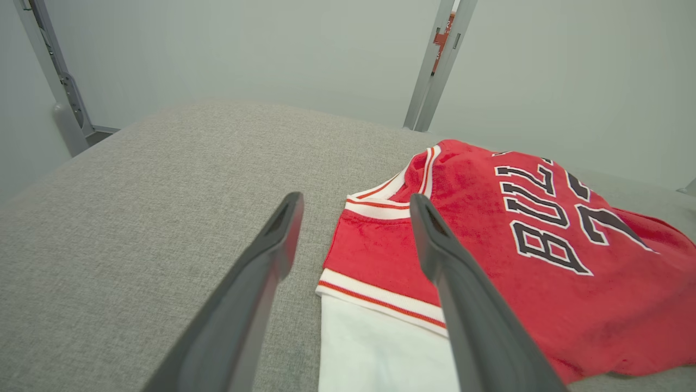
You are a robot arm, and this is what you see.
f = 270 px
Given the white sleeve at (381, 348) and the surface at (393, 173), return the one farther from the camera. surface at (393, 173)
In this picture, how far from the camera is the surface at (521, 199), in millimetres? 213
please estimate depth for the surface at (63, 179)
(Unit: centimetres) 25
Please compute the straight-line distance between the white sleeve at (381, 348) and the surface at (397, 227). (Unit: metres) 0.10
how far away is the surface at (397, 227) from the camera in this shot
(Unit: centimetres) 24
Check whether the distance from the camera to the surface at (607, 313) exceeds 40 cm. No
